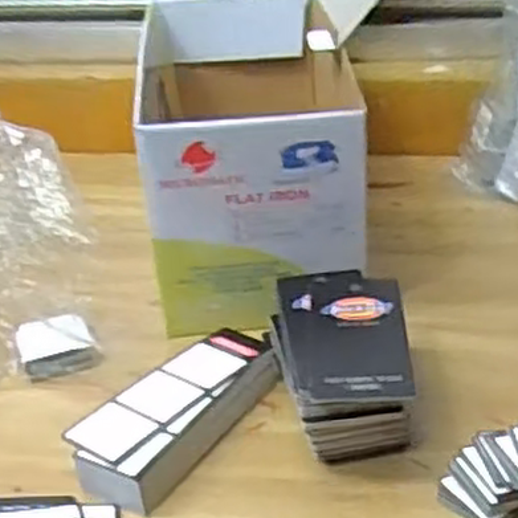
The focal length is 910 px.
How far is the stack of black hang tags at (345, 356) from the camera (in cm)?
48.1
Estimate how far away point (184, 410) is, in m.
0.457
